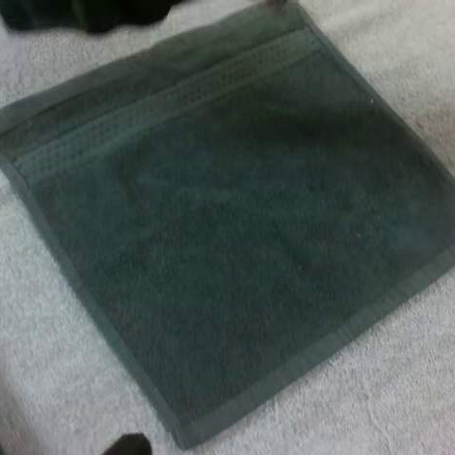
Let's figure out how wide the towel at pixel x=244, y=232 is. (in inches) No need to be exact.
9 inches.
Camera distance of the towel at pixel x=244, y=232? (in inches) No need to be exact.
14 inches.
